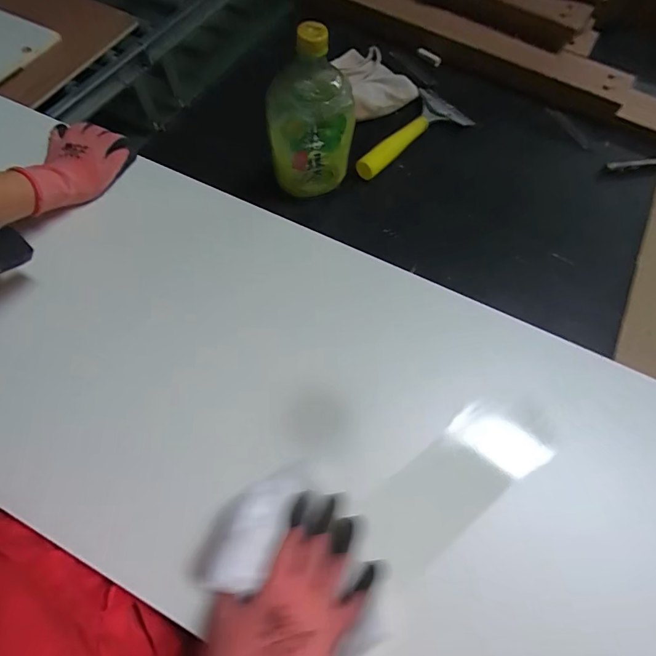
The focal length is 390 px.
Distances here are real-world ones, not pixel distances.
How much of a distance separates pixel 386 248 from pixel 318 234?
0.093 m

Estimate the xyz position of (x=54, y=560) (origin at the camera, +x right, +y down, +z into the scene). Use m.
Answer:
(-0.249, 0.211, 0.355)

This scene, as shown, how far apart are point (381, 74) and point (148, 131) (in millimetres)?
1233

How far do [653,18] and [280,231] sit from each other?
0.884 meters

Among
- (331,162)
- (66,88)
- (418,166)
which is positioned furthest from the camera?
(66,88)

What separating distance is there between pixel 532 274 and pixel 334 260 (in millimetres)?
254

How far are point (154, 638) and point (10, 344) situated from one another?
0.352 metres

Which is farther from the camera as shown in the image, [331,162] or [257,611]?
[331,162]

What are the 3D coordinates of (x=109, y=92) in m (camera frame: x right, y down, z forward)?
(-0.807, -0.874, 1.447)

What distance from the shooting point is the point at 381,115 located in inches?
23.80

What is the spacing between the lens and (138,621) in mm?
368

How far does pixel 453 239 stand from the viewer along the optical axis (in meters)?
0.510

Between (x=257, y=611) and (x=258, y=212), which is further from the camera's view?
(x=258, y=212)

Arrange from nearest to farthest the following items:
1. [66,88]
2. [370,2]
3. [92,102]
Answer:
[370,2]
[66,88]
[92,102]

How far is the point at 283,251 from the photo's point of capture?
0.511 metres

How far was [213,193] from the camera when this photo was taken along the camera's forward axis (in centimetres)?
51.6

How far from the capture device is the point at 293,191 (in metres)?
0.518

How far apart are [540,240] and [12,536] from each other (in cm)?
65.9

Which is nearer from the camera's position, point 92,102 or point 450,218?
point 450,218

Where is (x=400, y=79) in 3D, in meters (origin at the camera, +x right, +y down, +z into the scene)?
(0.116, -0.400, 0.628)

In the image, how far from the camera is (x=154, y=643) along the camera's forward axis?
36.2 cm

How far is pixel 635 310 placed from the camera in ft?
5.262

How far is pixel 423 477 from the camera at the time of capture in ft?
1.222
